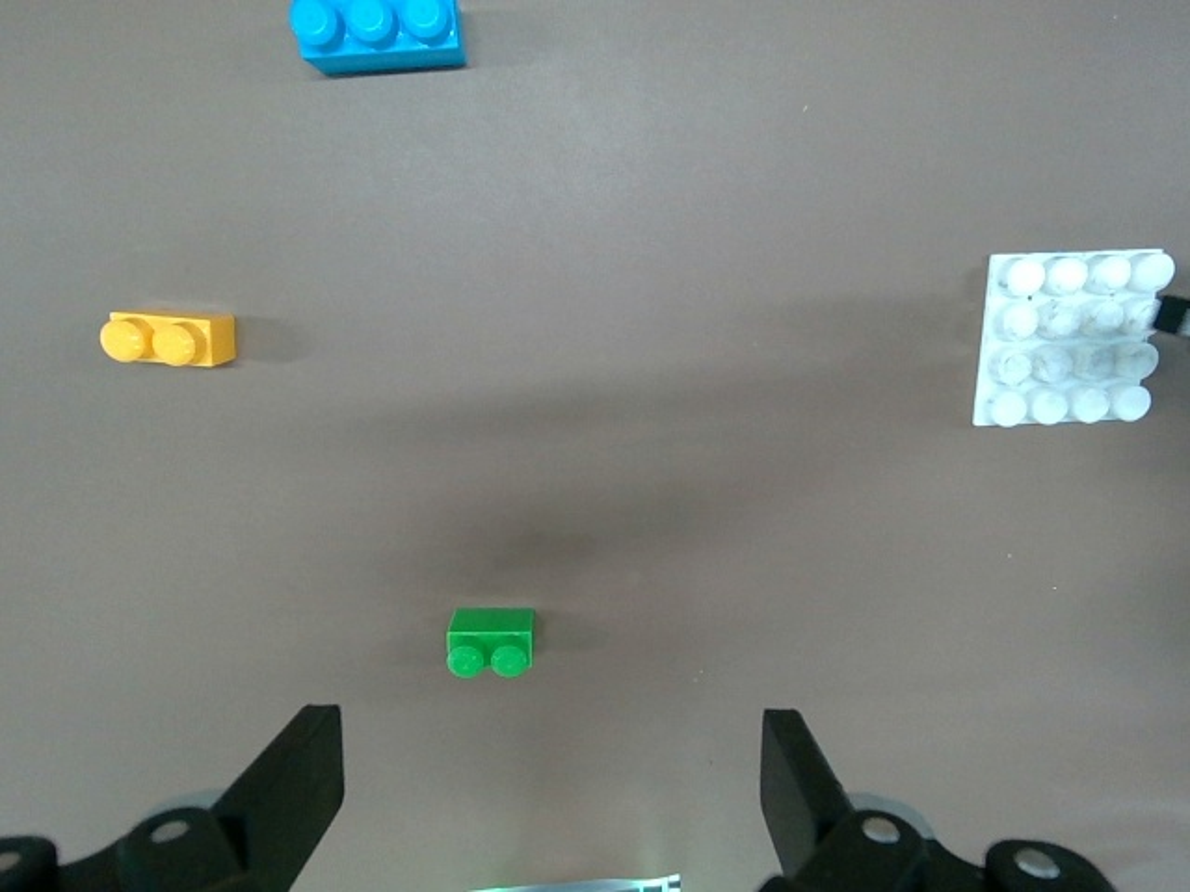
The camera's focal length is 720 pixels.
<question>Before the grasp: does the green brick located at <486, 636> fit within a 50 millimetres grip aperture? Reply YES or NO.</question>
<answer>NO</answer>
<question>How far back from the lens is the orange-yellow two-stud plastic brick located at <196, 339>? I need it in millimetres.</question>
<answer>462 millimetres</answer>
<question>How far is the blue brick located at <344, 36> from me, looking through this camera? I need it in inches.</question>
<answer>16.6 inches</answer>
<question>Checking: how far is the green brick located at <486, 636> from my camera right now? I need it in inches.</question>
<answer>21.4 inches</answer>
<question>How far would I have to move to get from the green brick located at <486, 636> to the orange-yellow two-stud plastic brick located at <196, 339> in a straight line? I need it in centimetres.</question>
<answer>28.7 centimetres</answer>
